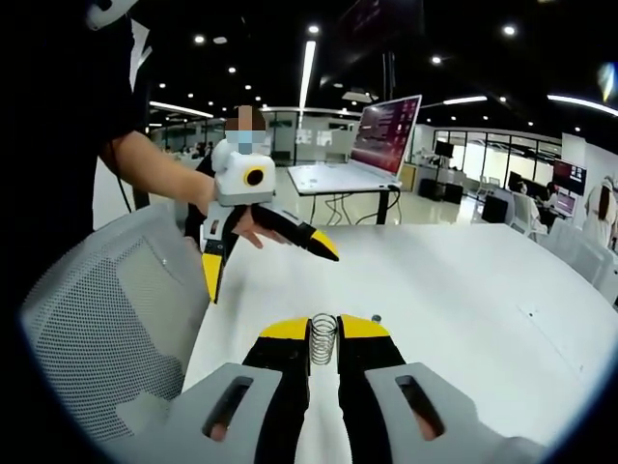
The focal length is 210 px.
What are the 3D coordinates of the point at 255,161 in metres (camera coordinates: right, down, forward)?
(-0.074, -0.078, 0.228)

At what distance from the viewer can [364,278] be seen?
14.57 inches

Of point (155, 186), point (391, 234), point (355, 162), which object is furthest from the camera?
point (355, 162)

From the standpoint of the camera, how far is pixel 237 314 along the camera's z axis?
10.47 inches

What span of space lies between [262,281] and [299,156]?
18.212 ft

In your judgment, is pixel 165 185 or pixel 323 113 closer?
pixel 165 185

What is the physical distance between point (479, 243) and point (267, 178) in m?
0.686

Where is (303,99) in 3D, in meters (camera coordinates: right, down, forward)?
(-0.389, -3.532, 4.855)

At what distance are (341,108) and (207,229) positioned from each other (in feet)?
19.424

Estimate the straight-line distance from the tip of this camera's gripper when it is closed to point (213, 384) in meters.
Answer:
0.089

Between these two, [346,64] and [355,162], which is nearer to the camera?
[355,162]

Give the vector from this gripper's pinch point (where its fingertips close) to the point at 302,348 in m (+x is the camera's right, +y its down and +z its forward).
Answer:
(-0.010, -0.010, -0.049)

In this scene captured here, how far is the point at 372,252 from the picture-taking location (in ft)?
1.524

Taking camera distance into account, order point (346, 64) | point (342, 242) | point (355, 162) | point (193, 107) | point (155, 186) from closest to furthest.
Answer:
1. point (155, 186)
2. point (342, 242)
3. point (355, 162)
4. point (346, 64)
5. point (193, 107)

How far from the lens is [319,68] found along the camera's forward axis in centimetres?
331.8

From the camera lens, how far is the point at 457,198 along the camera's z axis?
4273 mm

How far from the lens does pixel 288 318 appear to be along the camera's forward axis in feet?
0.888

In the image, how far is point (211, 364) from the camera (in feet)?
0.586

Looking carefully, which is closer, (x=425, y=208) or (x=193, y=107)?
(x=425, y=208)

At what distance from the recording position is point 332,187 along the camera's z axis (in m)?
0.450

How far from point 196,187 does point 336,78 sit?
15.959ft

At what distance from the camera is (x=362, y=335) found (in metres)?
0.083

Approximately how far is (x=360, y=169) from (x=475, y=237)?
0.491 metres

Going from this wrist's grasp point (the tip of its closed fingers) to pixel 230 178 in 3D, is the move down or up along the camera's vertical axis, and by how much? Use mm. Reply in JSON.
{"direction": "up", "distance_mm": 119}

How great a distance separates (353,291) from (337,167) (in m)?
0.458

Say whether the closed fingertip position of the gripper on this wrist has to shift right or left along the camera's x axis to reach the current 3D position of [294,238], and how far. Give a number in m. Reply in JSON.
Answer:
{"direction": "left", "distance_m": 0.034}

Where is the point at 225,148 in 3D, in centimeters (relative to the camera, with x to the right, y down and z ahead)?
(-11.5, -9.8, 22.3)
